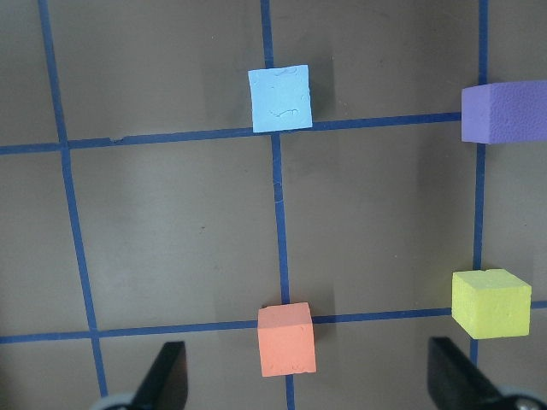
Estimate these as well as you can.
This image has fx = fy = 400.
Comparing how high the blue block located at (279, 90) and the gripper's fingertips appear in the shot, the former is higher.
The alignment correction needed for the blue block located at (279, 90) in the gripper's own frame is 0.3 inches left and 5.9 inches up.
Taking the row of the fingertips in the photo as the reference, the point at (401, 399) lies below it.
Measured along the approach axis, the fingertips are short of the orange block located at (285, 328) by 10.5 inches.
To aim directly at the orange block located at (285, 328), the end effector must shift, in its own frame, down.
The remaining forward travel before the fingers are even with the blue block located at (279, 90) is 9.6 inches.
